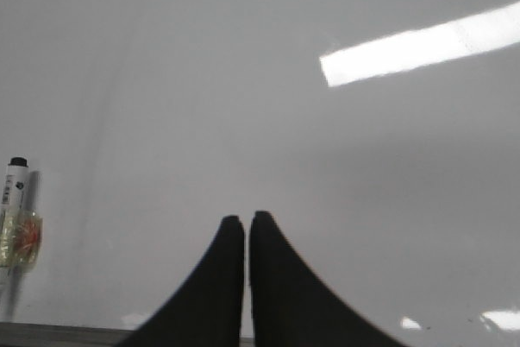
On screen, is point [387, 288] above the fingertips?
no
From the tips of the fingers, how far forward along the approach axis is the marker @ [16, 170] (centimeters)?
22.1
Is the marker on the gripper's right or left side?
left
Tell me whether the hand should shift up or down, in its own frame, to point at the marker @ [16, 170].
down
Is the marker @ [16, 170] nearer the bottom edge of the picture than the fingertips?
no
